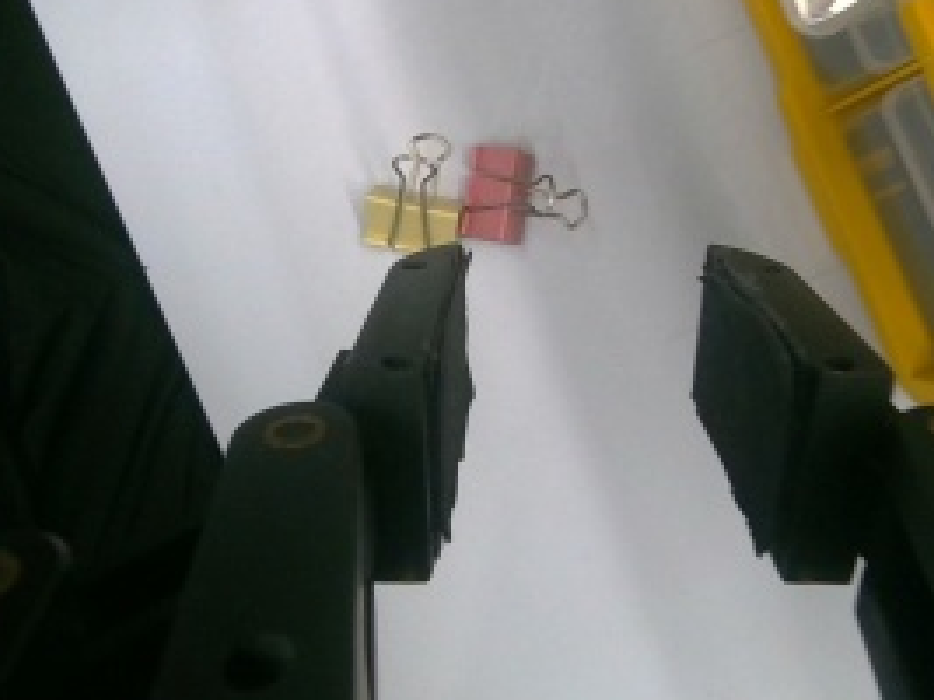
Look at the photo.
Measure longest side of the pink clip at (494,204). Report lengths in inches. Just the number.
1.6

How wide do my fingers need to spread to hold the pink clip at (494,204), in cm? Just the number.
2.8

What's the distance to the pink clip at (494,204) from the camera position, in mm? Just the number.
337

